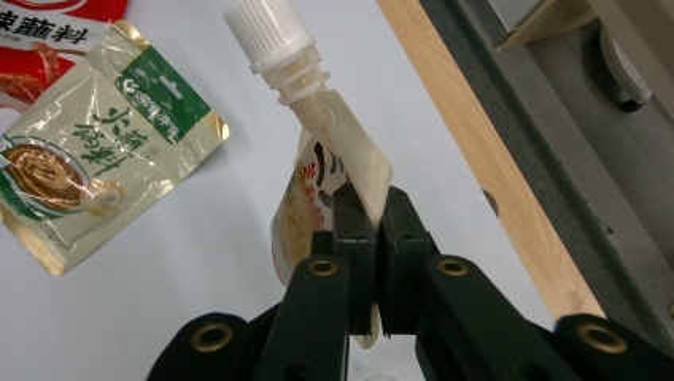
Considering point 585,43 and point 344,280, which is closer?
point 344,280

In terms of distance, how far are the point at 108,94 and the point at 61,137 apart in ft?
0.170

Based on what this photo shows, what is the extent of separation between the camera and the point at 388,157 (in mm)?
375

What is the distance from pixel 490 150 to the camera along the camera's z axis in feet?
1.455

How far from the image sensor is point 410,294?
78 mm

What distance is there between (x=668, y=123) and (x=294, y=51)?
2102mm

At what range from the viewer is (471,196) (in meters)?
0.388

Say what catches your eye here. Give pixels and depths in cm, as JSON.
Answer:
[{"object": "white cap", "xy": [274, 35], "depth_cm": 8.9}]

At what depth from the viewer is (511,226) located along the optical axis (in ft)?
1.361

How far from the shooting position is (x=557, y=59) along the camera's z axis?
1.478m

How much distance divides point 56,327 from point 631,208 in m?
1.711

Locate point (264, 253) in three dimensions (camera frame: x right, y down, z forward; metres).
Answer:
(-0.064, 0.057, 0.309)

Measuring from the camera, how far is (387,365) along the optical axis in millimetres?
303

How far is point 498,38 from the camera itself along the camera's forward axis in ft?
4.557

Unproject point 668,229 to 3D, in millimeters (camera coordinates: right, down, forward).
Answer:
(1290, 154, 1335)

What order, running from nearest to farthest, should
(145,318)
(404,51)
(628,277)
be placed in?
(145,318)
(404,51)
(628,277)

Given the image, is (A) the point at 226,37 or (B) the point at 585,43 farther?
(B) the point at 585,43

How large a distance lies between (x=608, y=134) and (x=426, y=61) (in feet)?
4.517
